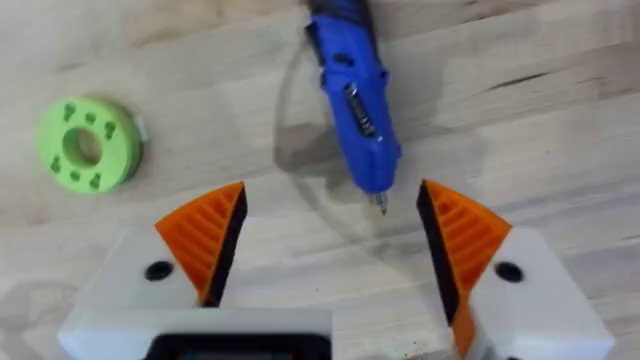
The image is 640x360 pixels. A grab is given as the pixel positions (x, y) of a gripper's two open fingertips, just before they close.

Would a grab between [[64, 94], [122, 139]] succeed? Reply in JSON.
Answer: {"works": false, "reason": "finger_hits_object"}

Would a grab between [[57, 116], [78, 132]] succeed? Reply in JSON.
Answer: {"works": false, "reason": "too_narrow"}

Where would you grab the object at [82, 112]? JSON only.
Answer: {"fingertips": [[72, 86], [93, 140]]}

